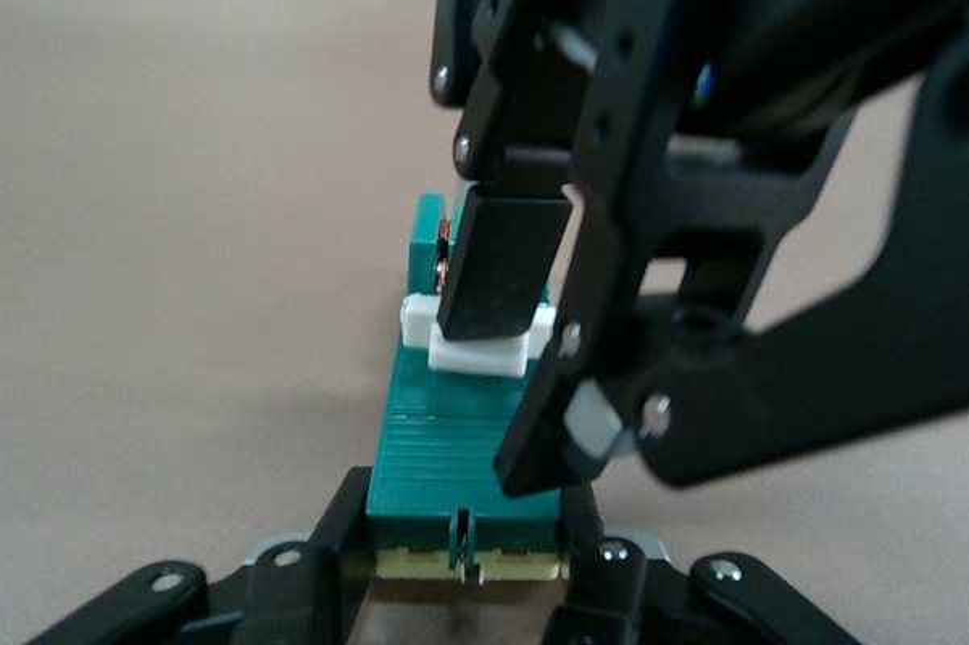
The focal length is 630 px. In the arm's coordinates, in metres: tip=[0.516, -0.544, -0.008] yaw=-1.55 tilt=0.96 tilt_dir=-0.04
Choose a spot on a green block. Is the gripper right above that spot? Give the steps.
Green block: pixel (445, 434)
Going straight down, the gripper lands at: (468, 501)
Offset right in the picture ~ -0.007 m
Offset up in the picture ~ 0.000 m
Picture right, in the arm's axes = (cos(yaw), sin(yaw)) = (cos(-1.55), sin(-1.55)) = (0.021, -1.000)
Picture up, in the arm's axes = (-sin(yaw), cos(yaw)) = (1.000, 0.021)
Move = offset right * picture right + offset up * picture up = -0.007 * (0.021, -1.000) + 0.000 * (1.000, 0.021) = (0.000, 0.007) m
New position = tip + move = (0.516, -0.544) + (0.000, 0.007) = (0.516, -0.537) m
Distance to move = sqrt(0.000**2 + 0.007**2) = 0.007 m
Lined up (within 0.02 m)? 0.007 < 0.02, so yes
